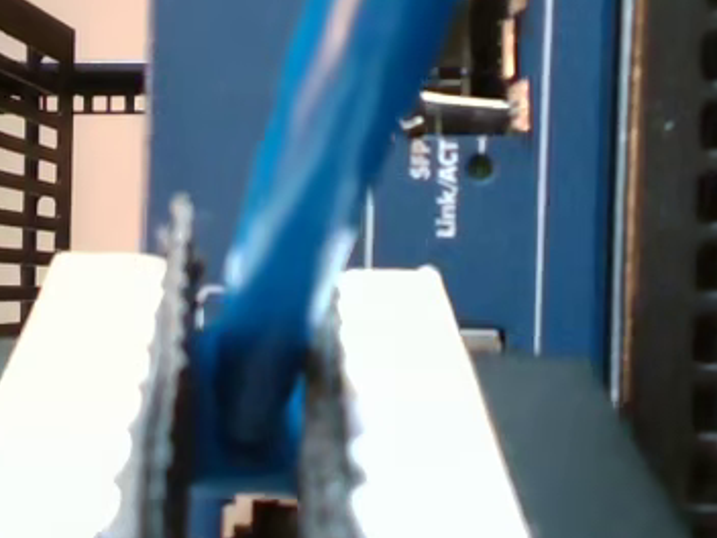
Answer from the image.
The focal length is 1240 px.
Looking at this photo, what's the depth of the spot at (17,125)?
51.9 cm
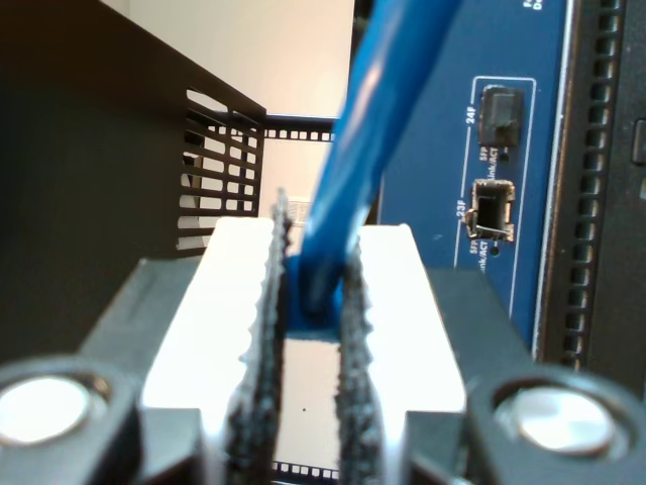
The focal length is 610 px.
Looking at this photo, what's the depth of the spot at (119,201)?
33.7 cm
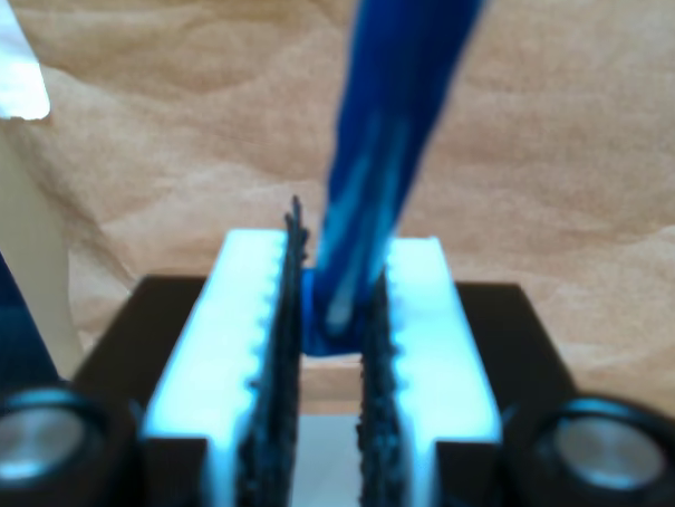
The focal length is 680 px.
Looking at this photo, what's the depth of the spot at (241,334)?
8.1 cm
